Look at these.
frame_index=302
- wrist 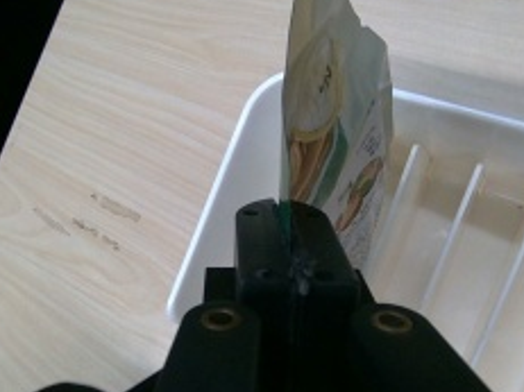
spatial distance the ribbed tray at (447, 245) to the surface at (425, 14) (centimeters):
13.0
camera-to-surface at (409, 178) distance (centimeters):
25.3
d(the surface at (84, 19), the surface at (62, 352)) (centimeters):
26.1
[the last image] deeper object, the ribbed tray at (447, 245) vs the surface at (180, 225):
surface at (180, 225)
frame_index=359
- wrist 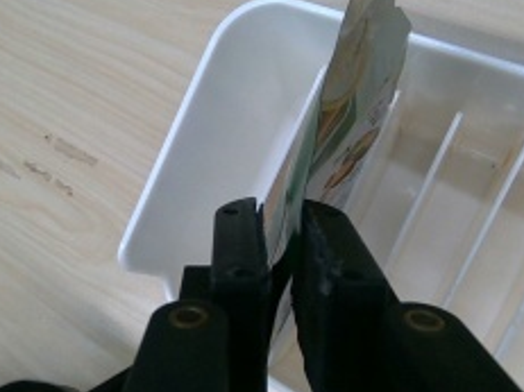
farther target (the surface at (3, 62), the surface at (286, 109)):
surface at (3, 62)
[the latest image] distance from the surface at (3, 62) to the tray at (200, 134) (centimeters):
23.2
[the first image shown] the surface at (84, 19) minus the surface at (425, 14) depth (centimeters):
10.8
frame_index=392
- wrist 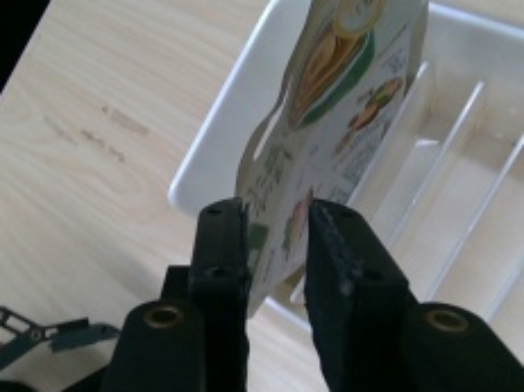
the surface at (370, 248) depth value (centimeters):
8.5
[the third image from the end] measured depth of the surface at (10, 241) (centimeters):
38.7
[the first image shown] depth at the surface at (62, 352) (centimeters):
34.8
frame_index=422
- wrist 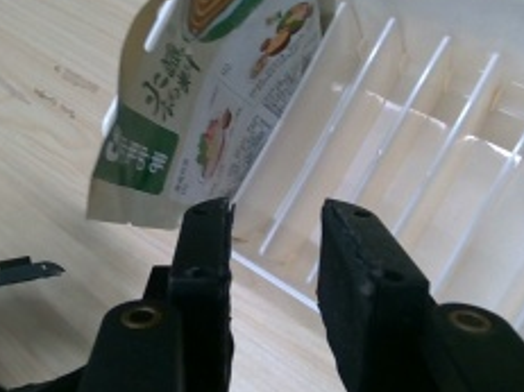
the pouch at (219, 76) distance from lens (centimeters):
18.4
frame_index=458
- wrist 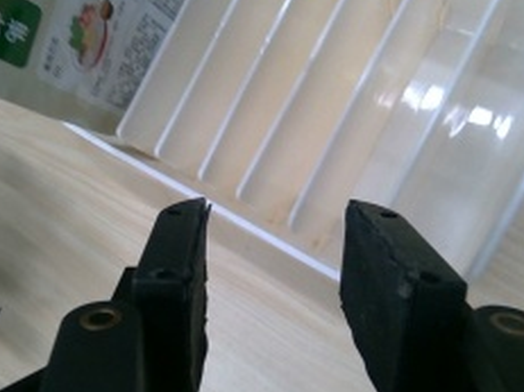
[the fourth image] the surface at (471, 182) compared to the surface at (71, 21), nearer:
surface at (471, 182)
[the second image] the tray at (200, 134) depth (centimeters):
20.7
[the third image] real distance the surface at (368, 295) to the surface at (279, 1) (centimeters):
18.1
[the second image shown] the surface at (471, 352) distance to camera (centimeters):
6.3
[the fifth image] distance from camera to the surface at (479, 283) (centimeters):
22.8
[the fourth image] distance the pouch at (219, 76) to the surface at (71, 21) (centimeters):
24.9
